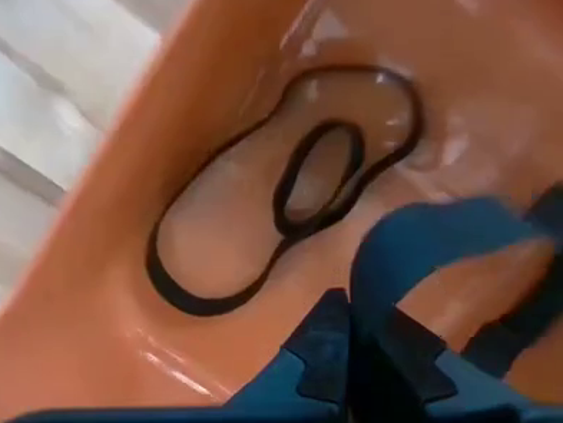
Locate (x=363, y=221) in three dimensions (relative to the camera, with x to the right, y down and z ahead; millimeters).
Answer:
(38, 5, 214)

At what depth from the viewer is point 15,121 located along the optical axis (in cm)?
22.2

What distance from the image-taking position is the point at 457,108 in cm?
19.5

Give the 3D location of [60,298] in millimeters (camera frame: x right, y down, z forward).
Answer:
(-90, 36, 194)

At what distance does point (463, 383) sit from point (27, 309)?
0.522 ft

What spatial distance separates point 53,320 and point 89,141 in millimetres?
82

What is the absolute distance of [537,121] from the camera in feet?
0.630

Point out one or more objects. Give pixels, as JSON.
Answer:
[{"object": "black rubber band", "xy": [473, 263]}]

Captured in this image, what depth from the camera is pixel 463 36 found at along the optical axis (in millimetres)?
187

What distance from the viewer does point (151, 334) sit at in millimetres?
244

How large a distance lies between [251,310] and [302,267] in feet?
0.118

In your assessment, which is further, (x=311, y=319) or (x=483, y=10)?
(x=483, y=10)

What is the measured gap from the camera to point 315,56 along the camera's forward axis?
195mm

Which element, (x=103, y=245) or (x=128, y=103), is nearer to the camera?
(x=128, y=103)

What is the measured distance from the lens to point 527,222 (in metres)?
0.200

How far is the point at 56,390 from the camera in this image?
0.621ft

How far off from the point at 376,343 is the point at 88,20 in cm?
19.1
